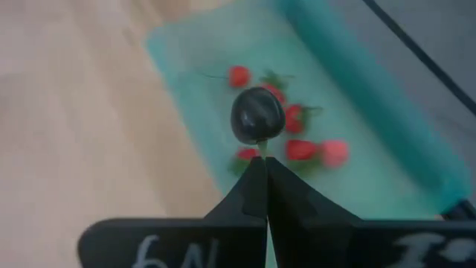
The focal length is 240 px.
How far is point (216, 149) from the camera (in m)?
0.257
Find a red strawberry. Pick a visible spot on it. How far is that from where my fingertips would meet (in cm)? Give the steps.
Where the fingertips would meet: pixel (260, 175), depth ~ 10.9 cm
Red strawberry: pixel (239, 71), depth ~ 28.4 cm
Forward = object depth - fingertip depth = 28.4 - 10.9 = 17.5 cm
Right of the fingertips ~ -0.8 cm
Down from the fingertips ~ -9.2 cm
Distance = sqrt(forward**2 + right**2 + down**2) = sqrt(17.5**2 + (-0.8)**2 + (-9.2)**2) = 19.8 cm
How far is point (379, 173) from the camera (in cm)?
26.7
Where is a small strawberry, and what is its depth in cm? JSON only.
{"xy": [300, 112], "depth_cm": 28.2}
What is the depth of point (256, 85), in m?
0.289
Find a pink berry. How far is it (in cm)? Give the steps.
Pixel: (335, 148)
Edge pixels: (333, 140), (336, 167)
Size in the image = sqrt((336 - 333)**2 + (167 - 140)**2) = 27 px
Actual size ~ 2.9 cm
Distance from the camera = focal length * actual size / size in the image = 240 * 2.9 / 27 = 25.8 cm
